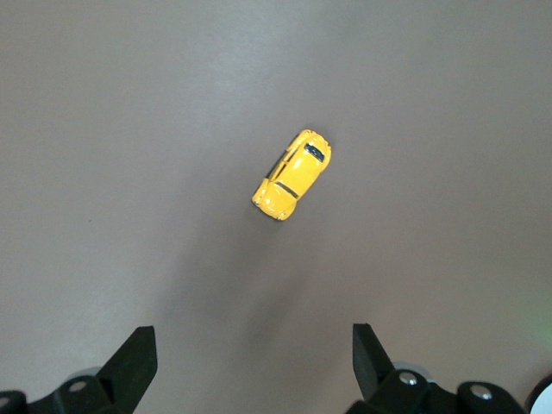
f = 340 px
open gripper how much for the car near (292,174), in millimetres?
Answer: ~44 millimetres.
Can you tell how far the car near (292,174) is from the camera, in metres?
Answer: ~0.364 metres.
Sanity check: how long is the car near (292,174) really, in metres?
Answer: ~0.108 metres.
